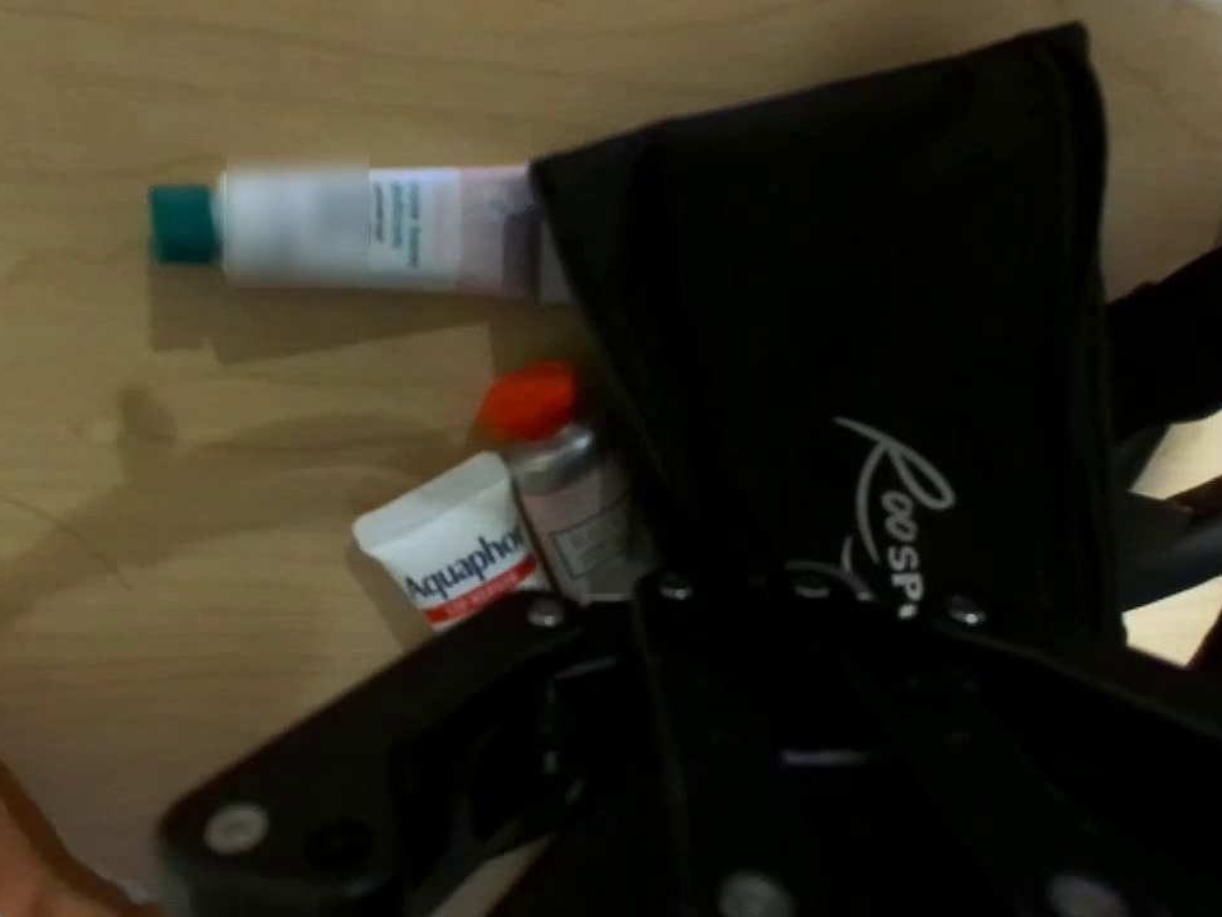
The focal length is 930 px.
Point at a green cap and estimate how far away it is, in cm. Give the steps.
Pixel: (182, 201)
Edges: (181, 185), (187, 262)
Span in pixels = √((187 − 181)² + (262 − 185)²) = 77 px
True span ≈ 1.1 cm
Distance from the camera = focal length × true span ÷ span in pixels = 930 × 1.1 ÷ 77 = 13.3 cm
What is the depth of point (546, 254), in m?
0.16
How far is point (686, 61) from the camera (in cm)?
16.0
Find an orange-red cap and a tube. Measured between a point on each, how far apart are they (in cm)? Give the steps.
Orange-red cap: at (527, 409), depth ≈ 16.5 cm
Tube: at (430, 231), depth ≈ 14.7 cm
Gap across the image ≈ 3.1 cm
Depth gap = 16.5 − 14.7 = 1.8 cm
Distance = √(gap across the image² + depth gap²) = √(3.1² + 1.8²) = 3.6 cm
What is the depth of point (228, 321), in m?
0.15
